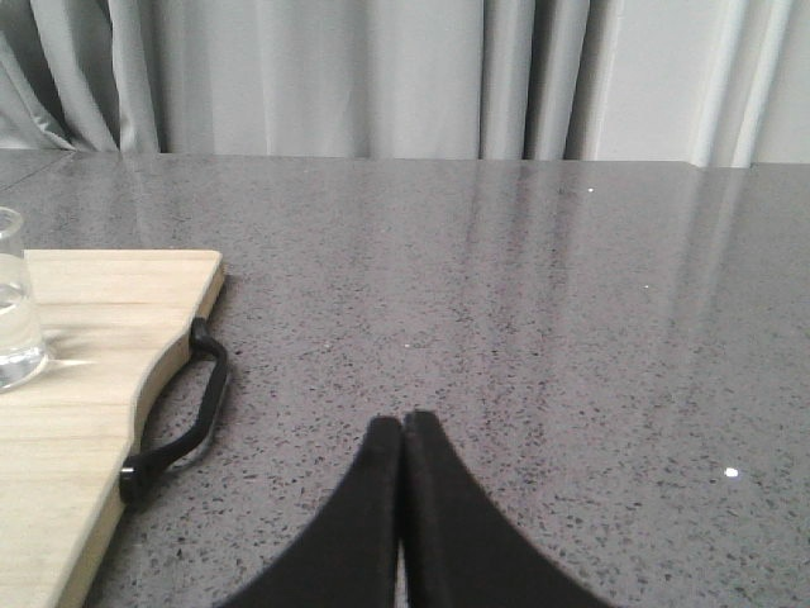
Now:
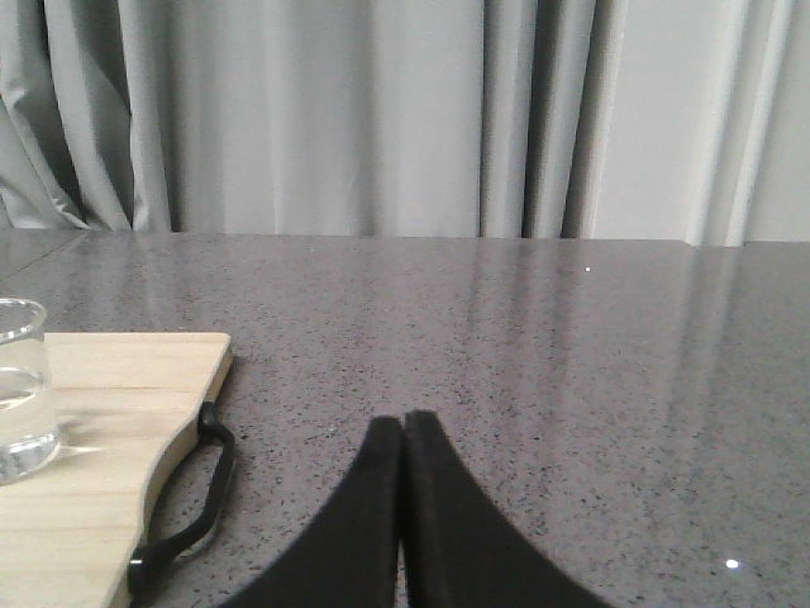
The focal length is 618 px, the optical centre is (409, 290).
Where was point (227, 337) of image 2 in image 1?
[218, 255]
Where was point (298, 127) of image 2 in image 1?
[288, 39]
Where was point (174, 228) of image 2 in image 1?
[162, 149]
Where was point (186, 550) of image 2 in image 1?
[179, 460]
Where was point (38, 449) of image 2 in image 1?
[24, 362]
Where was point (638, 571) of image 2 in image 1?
[636, 479]
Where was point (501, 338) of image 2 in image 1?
[501, 258]
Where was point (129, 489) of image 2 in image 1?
[119, 401]
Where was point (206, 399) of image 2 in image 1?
[198, 315]
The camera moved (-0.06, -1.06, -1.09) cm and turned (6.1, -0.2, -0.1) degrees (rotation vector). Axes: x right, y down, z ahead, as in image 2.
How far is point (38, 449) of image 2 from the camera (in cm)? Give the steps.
Match in image 1: (24, 362)
Lens distortion: small
Corrected for the turn = (24, 362) rotated by (-6.1, 0.2, 0.1) degrees = (20, 429)
Parallax in y = 429 - 449 = -20 px
Pixels from centre = 429 - 290 = 139 px
Depth = (focal length * move down - pixels from centre * move ahead) / parallax = (618 * (-1.06) - 139 * (-1.09)) / (-20) = (-655.08 - (-151.51)) / (-20) = -503.57 / (-20) = 25.2 cm
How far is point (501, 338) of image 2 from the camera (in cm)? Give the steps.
Match in image 1: (501, 258)
Lens distortion: small
Corrected for the turn = (501, 258) rotated by (-6.1, 0.2, 0.1) degrees = (503, 324)
Parallax in y = 324 - 338 = -14 px
Pixels from centre = 324 - 290 = 34 px
Depth = (focal length * move down - pixels from centre * move ahead) / parallax = (618 * (-1.06) - 34 * (-1.09)) / (-14) = (-655.08 - (-37.06)) / (-14) = -618.02 / (-14) = 44.1 cm
